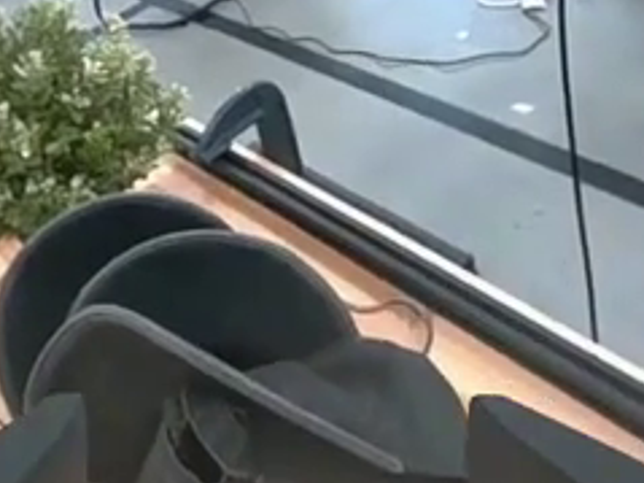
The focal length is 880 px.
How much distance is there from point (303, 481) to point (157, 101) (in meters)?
0.31

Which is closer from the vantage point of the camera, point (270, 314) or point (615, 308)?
point (270, 314)

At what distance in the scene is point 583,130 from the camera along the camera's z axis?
2.12 metres

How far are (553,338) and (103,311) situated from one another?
0.951ft

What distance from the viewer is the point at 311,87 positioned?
2507 millimetres

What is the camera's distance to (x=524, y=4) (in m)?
2.60

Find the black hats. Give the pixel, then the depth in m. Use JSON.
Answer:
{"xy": [211, 376], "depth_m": 0.334}

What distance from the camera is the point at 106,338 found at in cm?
36.8

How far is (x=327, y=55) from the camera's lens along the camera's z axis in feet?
8.58

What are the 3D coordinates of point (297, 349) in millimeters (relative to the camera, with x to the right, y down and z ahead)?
(-13, 53, 423)

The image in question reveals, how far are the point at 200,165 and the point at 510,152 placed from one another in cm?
148.1

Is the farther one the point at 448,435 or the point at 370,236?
the point at 370,236

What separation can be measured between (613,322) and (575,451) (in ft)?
5.47

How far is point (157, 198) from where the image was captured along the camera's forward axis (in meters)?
0.44

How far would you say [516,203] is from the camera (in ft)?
6.47

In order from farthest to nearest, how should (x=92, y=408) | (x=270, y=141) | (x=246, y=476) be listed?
(x=270, y=141) → (x=92, y=408) → (x=246, y=476)

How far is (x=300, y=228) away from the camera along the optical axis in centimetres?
67.0

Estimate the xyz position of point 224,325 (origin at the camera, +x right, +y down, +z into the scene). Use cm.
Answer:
(-5.0, 4.2, 43.1)
